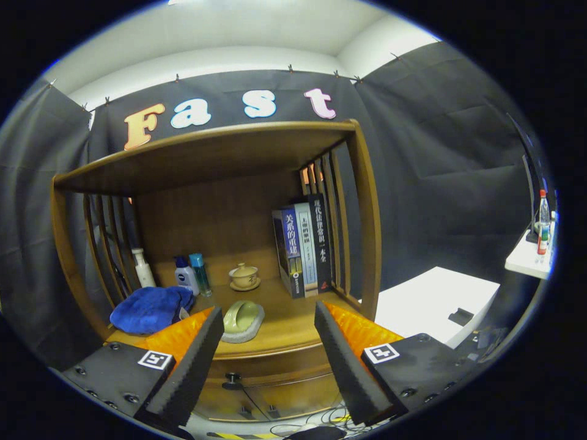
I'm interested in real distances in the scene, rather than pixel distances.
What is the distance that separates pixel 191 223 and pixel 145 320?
377 mm

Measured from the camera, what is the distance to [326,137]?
332 mm

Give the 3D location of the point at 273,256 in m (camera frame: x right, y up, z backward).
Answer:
(-0.065, -0.138, -0.638)

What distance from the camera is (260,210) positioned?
0.62 m

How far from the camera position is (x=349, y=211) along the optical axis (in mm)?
828

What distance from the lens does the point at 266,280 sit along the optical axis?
615mm

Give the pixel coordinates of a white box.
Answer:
[435, 302]

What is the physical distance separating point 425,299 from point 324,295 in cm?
40.6

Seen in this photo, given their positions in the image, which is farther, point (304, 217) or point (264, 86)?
point (264, 86)

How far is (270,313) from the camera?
0.40m

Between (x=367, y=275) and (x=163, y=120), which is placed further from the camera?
(x=163, y=120)

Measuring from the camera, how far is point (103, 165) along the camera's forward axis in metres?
0.21

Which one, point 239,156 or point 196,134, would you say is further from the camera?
point 239,156

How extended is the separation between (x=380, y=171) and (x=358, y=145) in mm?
822

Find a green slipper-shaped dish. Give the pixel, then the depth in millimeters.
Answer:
[243, 321], 325 millimeters

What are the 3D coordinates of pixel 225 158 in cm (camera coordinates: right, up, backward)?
(-13.4, 14.6, -37.5)

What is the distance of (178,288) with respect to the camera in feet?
1.30

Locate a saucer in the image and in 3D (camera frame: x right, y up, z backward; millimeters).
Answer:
(245, 289), at (-133, -228, -529)

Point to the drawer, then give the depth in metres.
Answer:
(273,373), 0.275 metres

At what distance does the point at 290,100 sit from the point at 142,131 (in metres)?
0.73

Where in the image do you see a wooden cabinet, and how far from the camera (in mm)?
(212,165), 404 mm

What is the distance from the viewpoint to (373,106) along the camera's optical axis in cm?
97.5

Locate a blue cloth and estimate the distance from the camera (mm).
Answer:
[152, 308], 307 mm
